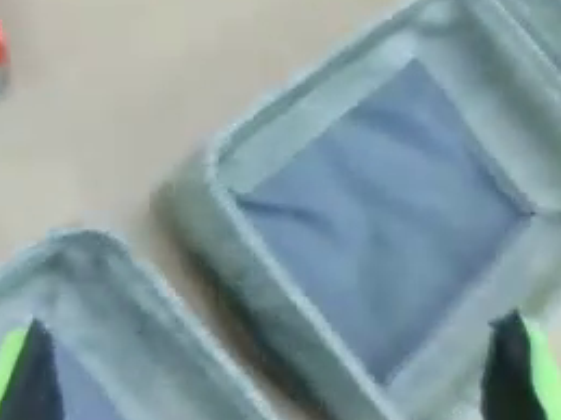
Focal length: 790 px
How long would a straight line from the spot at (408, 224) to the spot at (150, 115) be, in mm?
194 millimetres
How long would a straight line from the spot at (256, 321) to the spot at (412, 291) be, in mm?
131 millimetres
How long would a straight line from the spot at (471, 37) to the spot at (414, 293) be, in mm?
201 millimetres
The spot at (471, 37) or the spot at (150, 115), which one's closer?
the spot at (150, 115)
